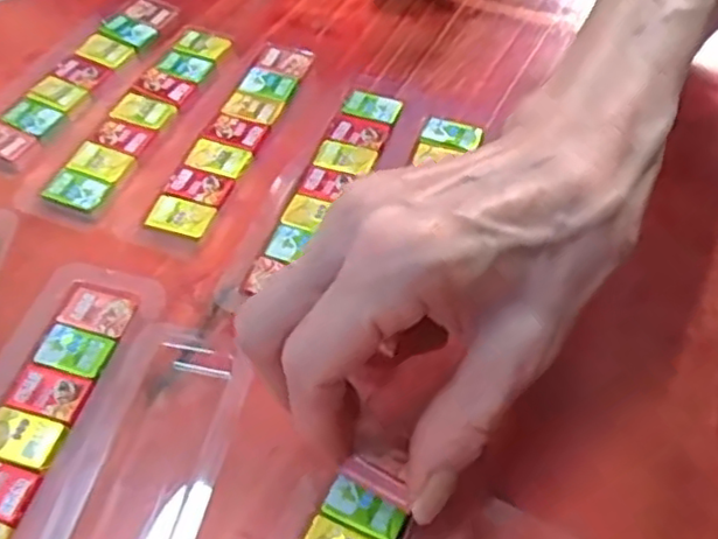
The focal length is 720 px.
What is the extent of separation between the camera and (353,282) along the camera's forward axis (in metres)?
0.181

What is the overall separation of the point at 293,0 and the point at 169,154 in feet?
0.420

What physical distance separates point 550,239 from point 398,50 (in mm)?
207

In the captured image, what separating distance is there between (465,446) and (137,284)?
0.152m

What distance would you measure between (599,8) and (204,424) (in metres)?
0.208

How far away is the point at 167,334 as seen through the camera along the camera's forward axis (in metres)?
0.270

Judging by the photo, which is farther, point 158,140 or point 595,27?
point 158,140

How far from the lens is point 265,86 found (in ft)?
1.115

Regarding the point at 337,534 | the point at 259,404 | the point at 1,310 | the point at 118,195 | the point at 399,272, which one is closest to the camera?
the point at 399,272

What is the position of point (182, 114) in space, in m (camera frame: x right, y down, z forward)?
(-0.080, -0.071, 0.334)

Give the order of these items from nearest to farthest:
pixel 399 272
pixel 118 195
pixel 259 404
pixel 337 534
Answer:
1. pixel 399 272
2. pixel 337 534
3. pixel 259 404
4. pixel 118 195

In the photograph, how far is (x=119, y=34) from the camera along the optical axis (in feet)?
1.193

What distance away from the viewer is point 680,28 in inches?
9.18

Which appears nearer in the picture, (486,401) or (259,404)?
(486,401)

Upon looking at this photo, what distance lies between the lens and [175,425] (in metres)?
0.250

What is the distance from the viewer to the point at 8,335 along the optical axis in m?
0.274

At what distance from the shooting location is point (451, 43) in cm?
36.9

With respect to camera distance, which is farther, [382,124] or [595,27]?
[382,124]

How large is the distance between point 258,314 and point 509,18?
256mm

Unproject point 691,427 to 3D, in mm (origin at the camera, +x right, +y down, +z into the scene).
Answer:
(114, 54, 246)

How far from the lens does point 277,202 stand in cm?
30.1

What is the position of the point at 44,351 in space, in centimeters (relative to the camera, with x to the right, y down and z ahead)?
(-11.2, 2.9, 26.4)

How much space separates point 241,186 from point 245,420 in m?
0.106
